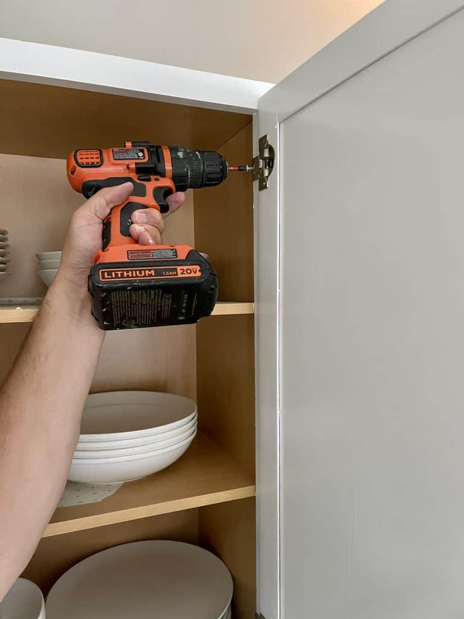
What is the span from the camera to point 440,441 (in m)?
0.49

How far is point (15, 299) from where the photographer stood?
3.06 ft

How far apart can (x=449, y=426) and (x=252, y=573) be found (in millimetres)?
640

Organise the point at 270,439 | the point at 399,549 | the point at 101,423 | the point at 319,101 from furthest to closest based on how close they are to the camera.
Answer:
1. the point at 101,423
2. the point at 270,439
3. the point at 319,101
4. the point at 399,549

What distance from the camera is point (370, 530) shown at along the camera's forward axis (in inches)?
23.2

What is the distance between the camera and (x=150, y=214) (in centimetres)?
72

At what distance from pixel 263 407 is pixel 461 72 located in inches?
22.7

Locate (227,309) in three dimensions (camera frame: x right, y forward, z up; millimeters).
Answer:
(-8, 837, 1)

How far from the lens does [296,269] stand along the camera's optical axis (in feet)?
2.42

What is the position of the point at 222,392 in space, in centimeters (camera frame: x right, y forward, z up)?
(-2, 110, -18)

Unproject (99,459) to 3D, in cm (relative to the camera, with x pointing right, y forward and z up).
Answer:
(-23, 85, -26)

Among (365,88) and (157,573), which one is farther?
(157,573)

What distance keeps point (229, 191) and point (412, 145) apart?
1.82ft

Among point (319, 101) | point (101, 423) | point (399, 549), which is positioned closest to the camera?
point (399, 549)

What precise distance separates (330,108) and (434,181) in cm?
21

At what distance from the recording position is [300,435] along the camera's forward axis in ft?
2.40

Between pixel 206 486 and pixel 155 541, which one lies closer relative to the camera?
pixel 206 486

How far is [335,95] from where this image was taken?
2.06 feet

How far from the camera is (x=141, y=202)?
718 millimetres

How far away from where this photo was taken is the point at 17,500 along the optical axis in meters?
0.64

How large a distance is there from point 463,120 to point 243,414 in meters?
0.68

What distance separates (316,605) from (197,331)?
708 millimetres
